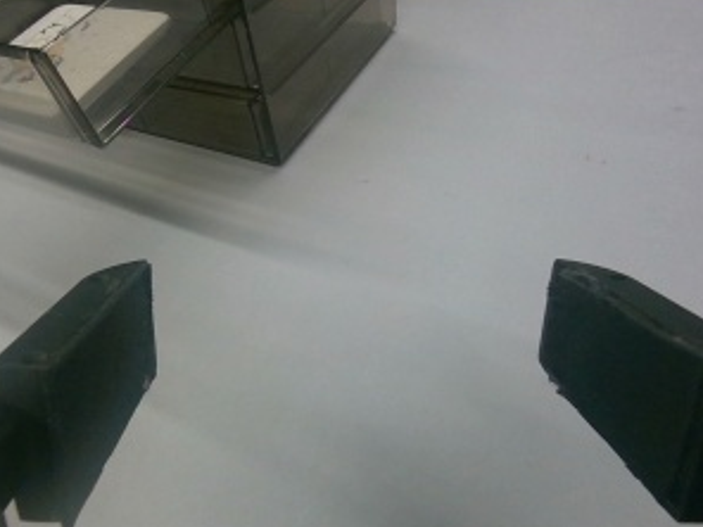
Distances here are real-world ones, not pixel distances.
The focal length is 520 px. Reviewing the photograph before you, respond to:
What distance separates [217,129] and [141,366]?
0.540 ft

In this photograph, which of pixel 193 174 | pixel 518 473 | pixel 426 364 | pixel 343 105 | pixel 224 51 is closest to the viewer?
pixel 518 473

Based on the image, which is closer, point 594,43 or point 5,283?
point 5,283

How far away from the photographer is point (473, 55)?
27.5cm

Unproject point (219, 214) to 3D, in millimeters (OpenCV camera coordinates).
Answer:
(-56, -21, 215)

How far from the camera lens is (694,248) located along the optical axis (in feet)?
0.604

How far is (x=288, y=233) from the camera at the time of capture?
0.204 meters

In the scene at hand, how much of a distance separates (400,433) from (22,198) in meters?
0.210

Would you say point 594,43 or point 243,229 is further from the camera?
point 594,43

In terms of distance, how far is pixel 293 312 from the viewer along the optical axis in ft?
0.589

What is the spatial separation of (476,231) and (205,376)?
11.0 cm

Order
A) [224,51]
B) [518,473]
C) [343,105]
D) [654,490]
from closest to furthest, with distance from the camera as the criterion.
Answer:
[654,490] < [518,473] < [224,51] < [343,105]

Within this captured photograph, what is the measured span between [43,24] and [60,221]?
8.4 cm

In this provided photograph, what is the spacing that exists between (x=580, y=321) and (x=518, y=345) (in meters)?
0.080

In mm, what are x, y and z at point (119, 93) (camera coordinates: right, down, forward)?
(-66, -49, 141)

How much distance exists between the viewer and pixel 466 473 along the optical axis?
0.142 metres

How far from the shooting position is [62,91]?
4.93 inches

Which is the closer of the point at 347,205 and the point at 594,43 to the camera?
the point at 347,205

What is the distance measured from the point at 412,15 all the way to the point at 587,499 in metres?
0.272

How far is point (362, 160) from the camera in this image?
22.9cm

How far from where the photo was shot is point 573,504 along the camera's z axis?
0.136 m

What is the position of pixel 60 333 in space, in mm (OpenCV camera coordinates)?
(-39, 9, 66)

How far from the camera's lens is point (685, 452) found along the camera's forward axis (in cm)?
7.1
